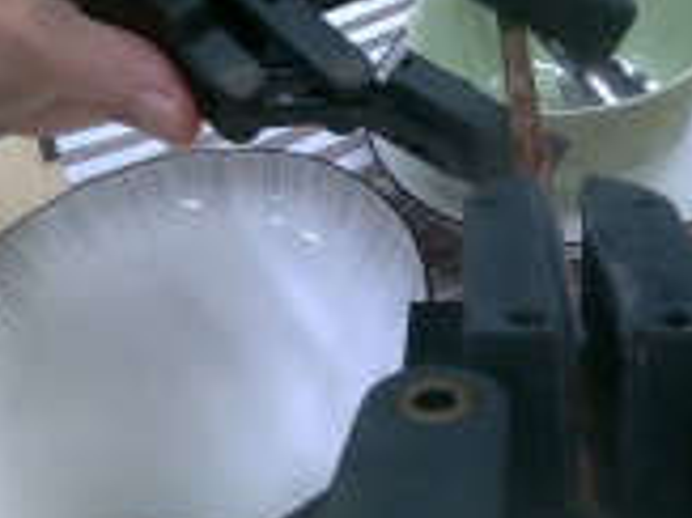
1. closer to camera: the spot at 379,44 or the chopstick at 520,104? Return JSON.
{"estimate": "chopstick at 520,104"}
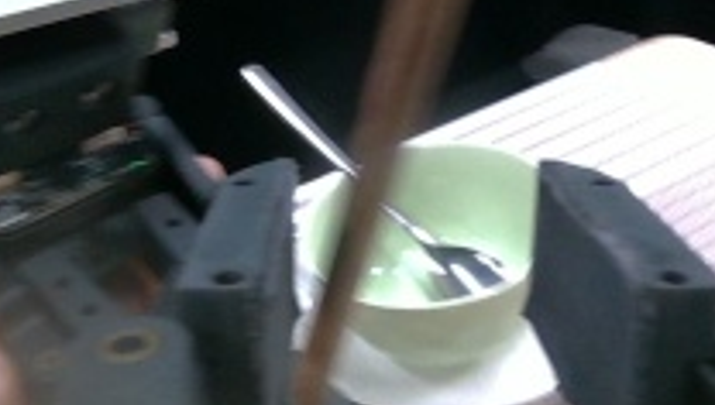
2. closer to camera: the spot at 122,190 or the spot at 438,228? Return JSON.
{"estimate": "spot at 122,190"}
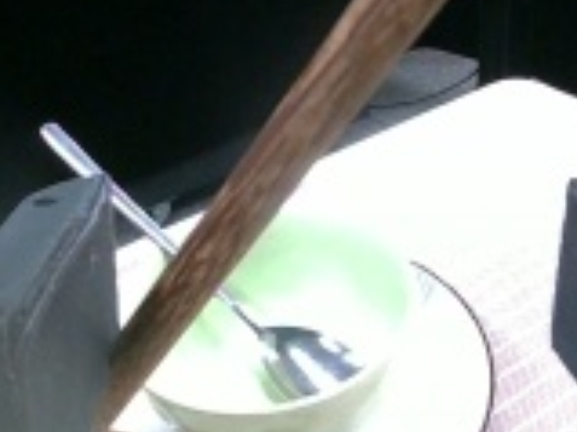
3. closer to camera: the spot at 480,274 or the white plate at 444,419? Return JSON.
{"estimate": "white plate at 444,419"}
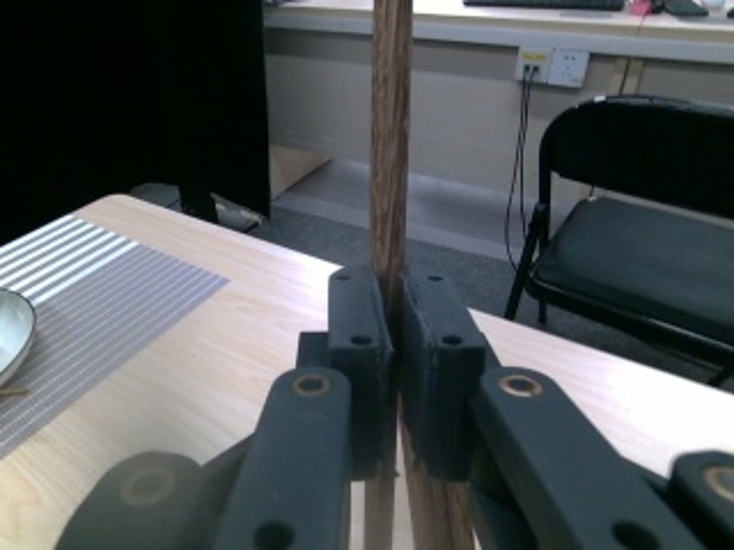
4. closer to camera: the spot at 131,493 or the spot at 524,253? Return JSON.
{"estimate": "spot at 131,493"}
